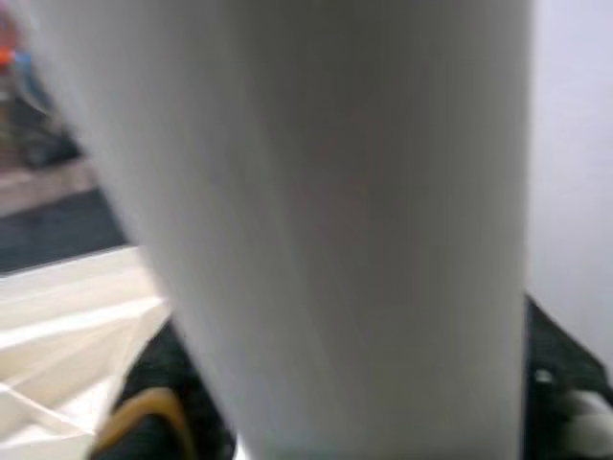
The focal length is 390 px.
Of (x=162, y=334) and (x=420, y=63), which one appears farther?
(x=162, y=334)

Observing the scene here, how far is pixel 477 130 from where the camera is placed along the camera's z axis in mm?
47

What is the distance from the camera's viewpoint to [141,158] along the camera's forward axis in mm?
49

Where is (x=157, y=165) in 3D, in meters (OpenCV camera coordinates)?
(-0.019, -0.008, 0.048)

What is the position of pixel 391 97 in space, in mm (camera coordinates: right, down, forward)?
(9, -14, 42)

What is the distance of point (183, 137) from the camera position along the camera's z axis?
4.5 cm

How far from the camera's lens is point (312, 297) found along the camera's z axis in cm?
5.1

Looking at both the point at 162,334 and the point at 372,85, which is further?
the point at 162,334

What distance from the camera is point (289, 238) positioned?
0.048m

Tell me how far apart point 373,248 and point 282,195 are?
1.3 cm

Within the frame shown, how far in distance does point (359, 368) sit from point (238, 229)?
1.05 inches

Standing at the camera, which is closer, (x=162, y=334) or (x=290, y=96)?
(x=290, y=96)

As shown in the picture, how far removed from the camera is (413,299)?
2.03 inches

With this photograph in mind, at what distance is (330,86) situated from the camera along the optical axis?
0.041 metres

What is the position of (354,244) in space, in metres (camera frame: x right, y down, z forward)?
(0.006, 0.002, 0.048)

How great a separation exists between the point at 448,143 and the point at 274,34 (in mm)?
23

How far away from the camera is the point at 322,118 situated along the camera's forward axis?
4.2 centimetres

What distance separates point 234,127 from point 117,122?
0.64 inches

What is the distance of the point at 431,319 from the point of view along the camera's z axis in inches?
2.09
